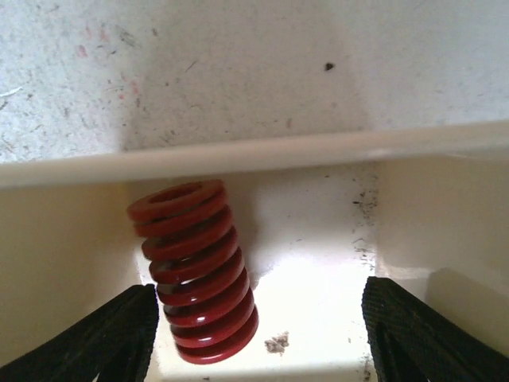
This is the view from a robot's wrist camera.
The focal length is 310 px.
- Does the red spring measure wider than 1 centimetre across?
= Yes.
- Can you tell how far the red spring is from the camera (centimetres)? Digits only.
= 8.7
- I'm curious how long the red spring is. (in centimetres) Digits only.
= 5.6
